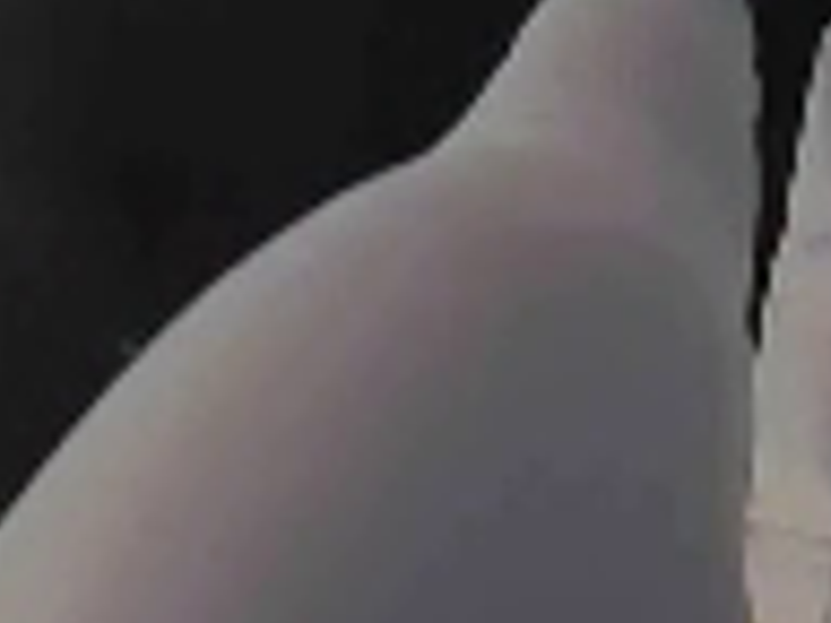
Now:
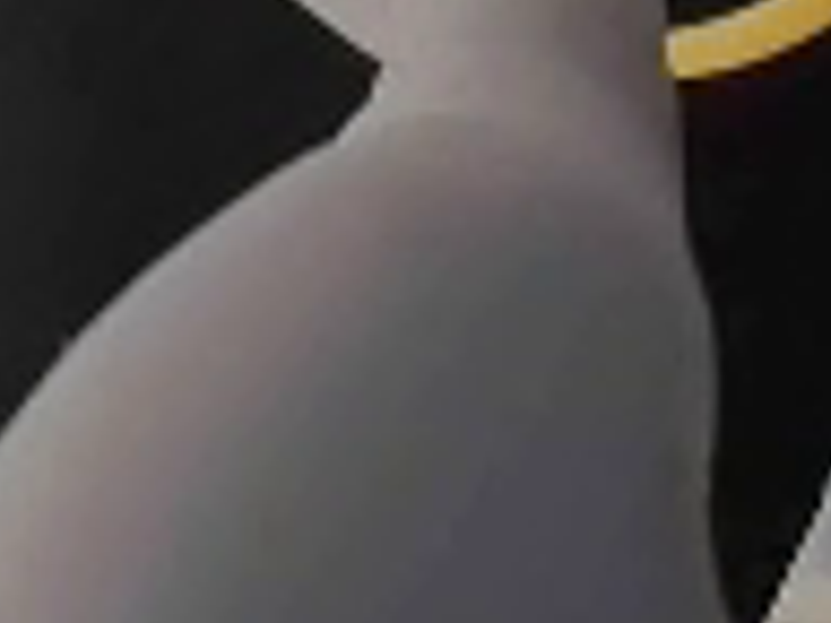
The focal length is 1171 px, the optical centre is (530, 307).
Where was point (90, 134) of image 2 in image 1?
out of view
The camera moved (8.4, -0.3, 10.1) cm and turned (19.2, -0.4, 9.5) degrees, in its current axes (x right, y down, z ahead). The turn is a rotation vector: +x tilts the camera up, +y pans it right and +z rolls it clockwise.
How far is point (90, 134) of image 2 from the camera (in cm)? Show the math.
Same point in image 1: out of view, so can't triangulate
Estimated depth ≈ 117.6 cm
